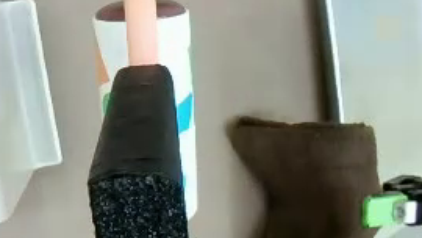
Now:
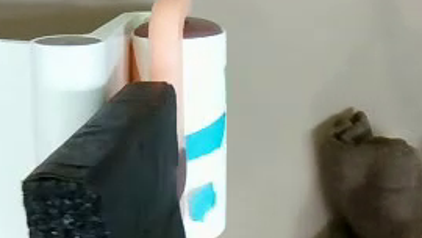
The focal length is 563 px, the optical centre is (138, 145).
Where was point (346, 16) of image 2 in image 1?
out of view
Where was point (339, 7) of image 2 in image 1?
out of view
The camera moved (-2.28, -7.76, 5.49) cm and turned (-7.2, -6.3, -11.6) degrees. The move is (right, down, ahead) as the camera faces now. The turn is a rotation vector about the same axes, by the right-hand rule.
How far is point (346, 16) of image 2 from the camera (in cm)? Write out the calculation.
Match in image 1: out of view, so can't triangulate
Estimated depth: about 35.4 cm
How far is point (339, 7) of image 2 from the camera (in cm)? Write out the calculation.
Match in image 1: out of view, so can't triangulate
Estimated depth: about 34.9 cm
